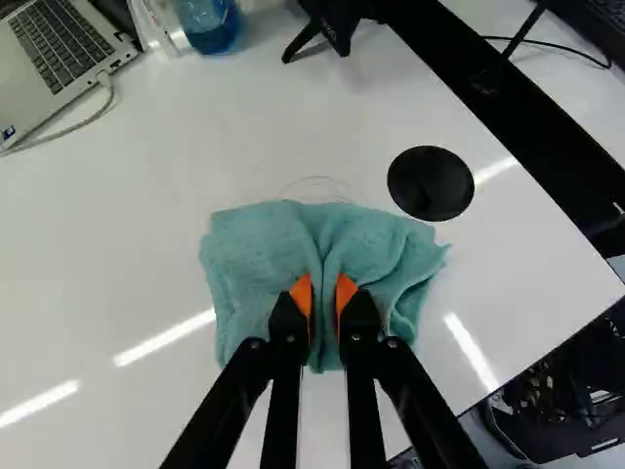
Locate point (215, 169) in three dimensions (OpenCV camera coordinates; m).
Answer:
(-0.119, -0.083, 0.260)

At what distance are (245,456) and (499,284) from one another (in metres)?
0.257

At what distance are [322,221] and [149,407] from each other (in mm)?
215

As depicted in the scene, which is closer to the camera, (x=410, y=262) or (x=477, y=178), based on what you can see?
(x=410, y=262)

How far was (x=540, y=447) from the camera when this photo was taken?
0.656 m

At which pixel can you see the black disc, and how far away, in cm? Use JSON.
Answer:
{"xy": [430, 182], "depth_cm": 24.4}

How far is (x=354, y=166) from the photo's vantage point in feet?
0.829

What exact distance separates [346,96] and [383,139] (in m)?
0.076

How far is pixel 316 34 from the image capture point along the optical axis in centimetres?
28.4

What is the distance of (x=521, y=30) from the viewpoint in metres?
0.243

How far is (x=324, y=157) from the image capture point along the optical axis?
0.258m

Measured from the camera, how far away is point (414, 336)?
178 mm

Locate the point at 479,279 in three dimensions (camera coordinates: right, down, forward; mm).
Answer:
(144, 33, 212)

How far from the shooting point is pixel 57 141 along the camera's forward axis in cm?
28.3

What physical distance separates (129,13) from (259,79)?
0.256 metres

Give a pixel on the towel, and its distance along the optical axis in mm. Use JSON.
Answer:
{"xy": [256, 249], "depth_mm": 207}

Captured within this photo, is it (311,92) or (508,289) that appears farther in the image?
(311,92)

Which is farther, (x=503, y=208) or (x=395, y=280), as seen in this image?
(x=503, y=208)

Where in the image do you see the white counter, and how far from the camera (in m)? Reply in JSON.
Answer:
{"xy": [128, 254], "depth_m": 0.235}

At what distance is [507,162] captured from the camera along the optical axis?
24.6 centimetres
